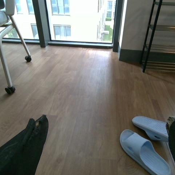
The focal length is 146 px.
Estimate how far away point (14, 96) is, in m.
0.941
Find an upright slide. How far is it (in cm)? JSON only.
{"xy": [144, 151], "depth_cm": 58.2}
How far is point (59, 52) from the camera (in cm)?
167.0
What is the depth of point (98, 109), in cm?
83.6
